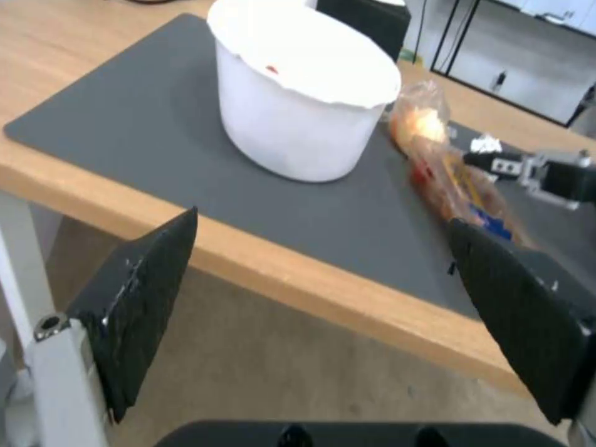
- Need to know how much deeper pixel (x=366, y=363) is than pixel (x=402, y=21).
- That's about 0.523 m.
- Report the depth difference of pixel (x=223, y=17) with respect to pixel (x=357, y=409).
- Looks like -0.672 m.
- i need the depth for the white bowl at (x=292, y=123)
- Depth: 0.293 m.
